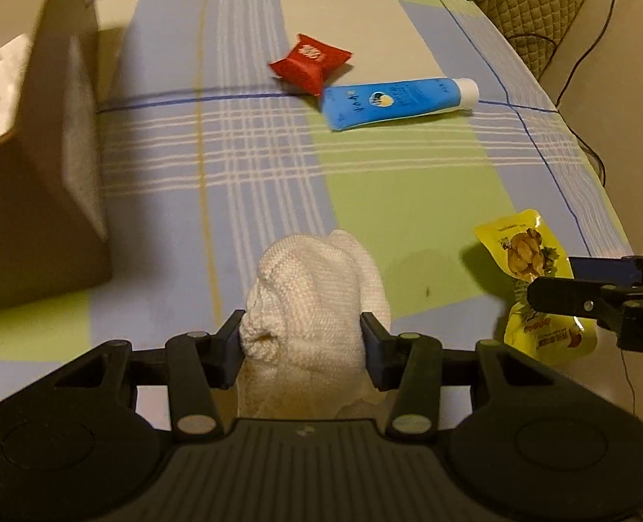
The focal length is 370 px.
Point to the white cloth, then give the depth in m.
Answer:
[314, 292], 0.127 m

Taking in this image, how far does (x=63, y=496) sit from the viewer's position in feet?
0.12

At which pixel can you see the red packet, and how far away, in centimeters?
(311, 63), 23.6 centimeters

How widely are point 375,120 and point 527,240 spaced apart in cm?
13.9

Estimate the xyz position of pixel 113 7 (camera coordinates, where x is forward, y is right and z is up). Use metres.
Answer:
(0.253, -0.204, 0.246)

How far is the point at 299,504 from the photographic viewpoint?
0.143ft

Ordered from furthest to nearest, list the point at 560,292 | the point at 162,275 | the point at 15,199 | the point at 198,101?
1. the point at 198,101
2. the point at 162,275
3. the point at 560,292
4. the point at 15,199

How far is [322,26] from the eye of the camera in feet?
0.96

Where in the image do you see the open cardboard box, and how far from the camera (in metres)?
(13,193), 0.084 metres

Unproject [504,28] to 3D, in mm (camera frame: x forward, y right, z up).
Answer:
(629, 422, 510)

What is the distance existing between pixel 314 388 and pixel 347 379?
0.01m

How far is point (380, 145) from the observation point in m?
0.25

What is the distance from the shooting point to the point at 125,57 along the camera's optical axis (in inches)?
9.17

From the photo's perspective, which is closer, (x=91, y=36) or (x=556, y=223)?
(x=91, y=36)

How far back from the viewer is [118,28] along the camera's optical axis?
24.3 centimetres

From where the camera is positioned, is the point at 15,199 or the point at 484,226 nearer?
the point at 15,199

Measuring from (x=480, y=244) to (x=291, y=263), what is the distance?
16.0 cm

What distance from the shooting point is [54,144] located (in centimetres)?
10.4

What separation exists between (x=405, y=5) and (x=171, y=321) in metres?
0.41

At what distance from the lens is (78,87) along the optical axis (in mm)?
145
